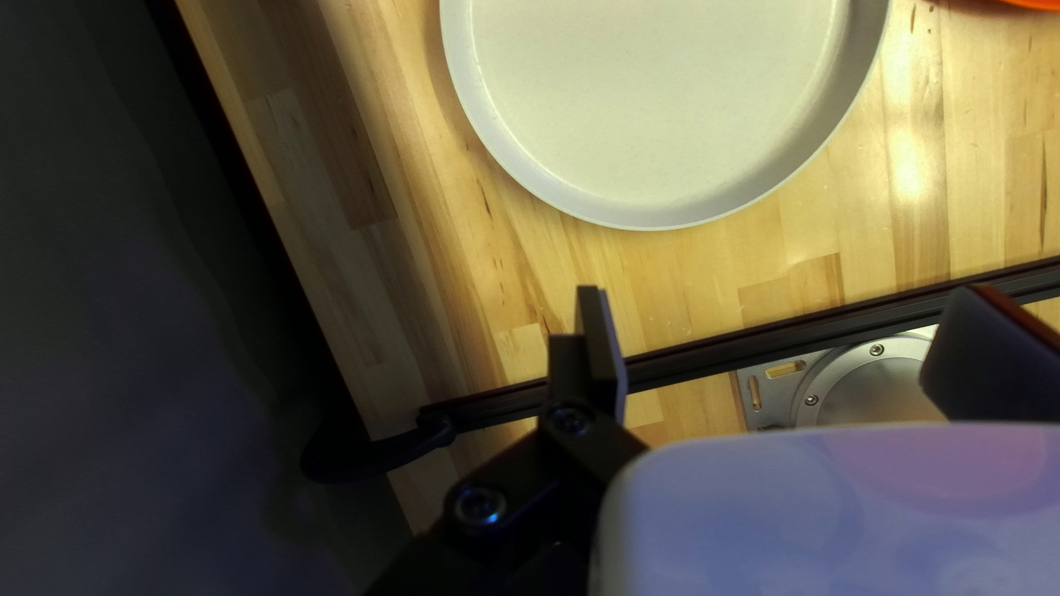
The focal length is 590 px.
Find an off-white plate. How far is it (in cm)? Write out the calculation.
Location: (653, 106)
Endpoints: (467, 115), (844, 115)
Span in the image = 844 - 467 = 377 px
Physical span ≈ 22.3 cm
Distance = focal length * physical span / span in the image = 590 * 22.3 / 377 = 34.9 cm
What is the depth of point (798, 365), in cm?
42.4
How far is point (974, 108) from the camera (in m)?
0.359
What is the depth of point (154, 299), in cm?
41.6
